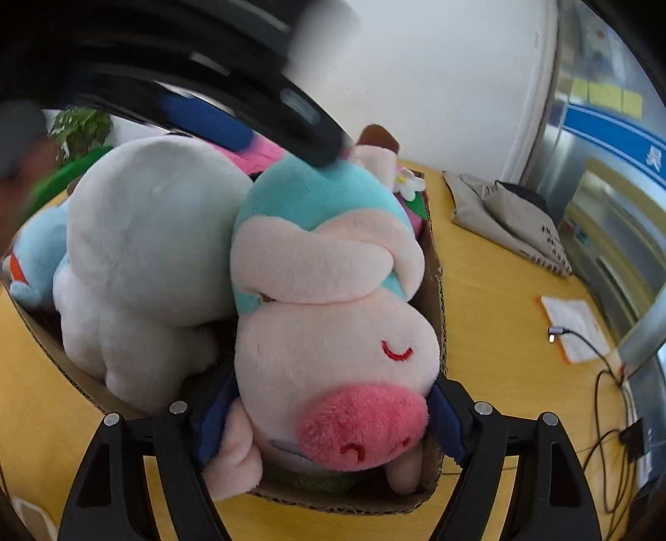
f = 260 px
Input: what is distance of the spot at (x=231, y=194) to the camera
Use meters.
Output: 0.115 meters
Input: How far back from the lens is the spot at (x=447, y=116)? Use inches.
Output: 22.6 inches
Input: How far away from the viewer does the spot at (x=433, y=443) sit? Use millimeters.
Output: 79 millimeters
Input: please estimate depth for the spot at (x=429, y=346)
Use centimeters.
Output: 8.6 centimeters
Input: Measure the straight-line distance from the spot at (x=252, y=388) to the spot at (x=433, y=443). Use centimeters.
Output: 7.0 centimeters
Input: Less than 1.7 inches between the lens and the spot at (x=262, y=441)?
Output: No
